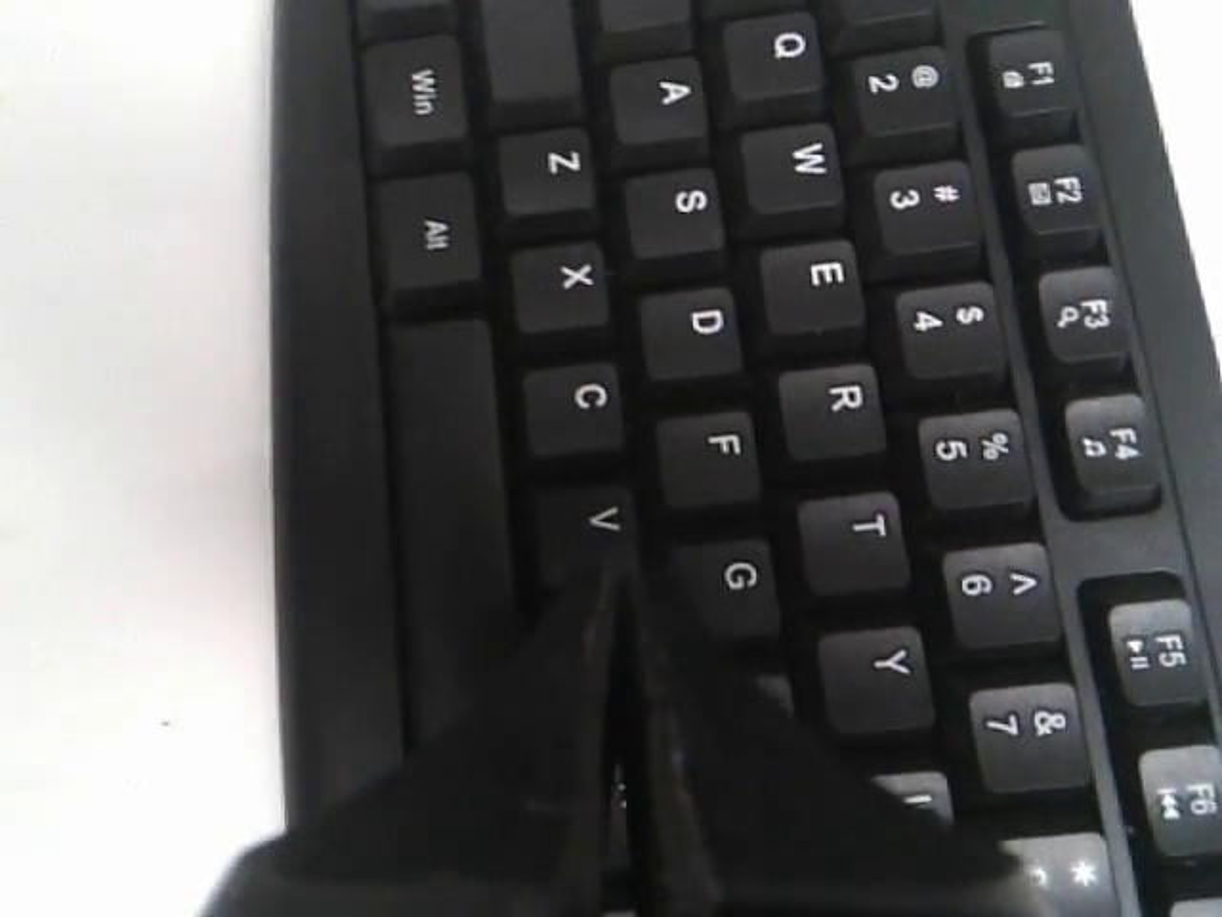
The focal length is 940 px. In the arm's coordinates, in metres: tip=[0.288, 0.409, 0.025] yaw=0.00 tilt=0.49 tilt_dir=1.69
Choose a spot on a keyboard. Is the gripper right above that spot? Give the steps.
Keyboard: at (820, 276)
Going straight down, the gripper lands at: (625, 667)
Gap right in the image ≈ 0.029 m
Gap up in the image ≈ 0.059 m
Image right, in the arm's axes = (cos(yaw), sin(yaw)) = (cos(0.00), sin(0.00)) = (1.000, 0.000)
Image up, in the arm's axes = (-sin(yaw), cos(yaw)) = (0.000, 1.000)
Move = gap right × image right + gap up × image up = 0.029 × (1.000, 0.000) + 0.059 × (0.000, 1.000) = (0.029, 0.059) m
Goal = tip + move = (0.288, 0.409) + (0.029, 0.059) = (0.317, 0.468) m
Length of the move = √(0.029² + 0.059²) = 0.066 m
Lined up (within 0.02 m)? 0.066 ≥ 0.02, so no
